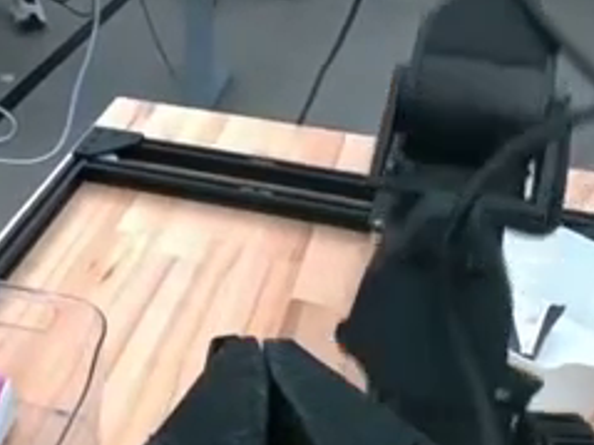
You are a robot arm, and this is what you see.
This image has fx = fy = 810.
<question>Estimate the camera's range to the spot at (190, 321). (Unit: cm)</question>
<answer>around 68.0cm</answer>
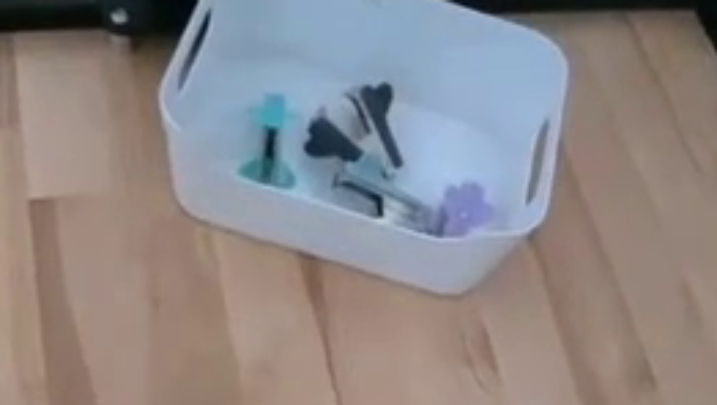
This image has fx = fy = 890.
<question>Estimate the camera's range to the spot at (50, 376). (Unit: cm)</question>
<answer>around 42.6cm</answer>
